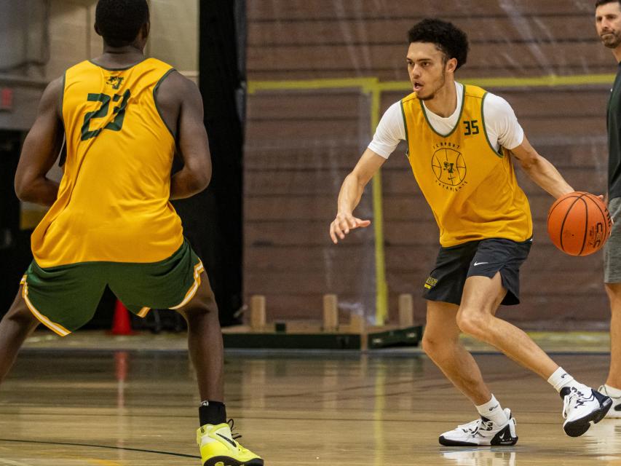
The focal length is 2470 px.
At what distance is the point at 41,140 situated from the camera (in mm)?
8296

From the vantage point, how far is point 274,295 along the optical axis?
24.8m

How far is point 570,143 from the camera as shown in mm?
23705

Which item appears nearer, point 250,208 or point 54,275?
point 54,275

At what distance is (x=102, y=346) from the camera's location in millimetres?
22936

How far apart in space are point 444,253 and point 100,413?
2.87 metres

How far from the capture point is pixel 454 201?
1012 cm

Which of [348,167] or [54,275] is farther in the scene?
[348,167]

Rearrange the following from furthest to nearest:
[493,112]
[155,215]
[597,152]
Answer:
1. [597,152]
2. [493,112]
3. [155,215]

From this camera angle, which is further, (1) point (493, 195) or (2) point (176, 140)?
(1) point (493, 195)

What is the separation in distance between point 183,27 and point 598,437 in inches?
660

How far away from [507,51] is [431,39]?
557 inches

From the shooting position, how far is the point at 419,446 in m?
10.0

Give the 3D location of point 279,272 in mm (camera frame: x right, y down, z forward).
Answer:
(-307, 398, 24812)

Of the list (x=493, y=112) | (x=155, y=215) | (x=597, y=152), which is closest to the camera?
(x=155, y=215)

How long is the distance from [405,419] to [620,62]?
2119 mm

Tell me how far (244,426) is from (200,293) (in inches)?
119

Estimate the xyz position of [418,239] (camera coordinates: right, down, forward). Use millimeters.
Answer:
(1064, 68, 24266)

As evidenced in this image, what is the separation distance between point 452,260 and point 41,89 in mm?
18315

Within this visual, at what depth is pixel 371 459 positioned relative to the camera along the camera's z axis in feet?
30.5

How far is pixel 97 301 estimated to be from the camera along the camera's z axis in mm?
8421

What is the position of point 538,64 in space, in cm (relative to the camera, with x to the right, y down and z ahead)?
(220, -163, 2388)

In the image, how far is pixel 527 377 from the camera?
634 inches
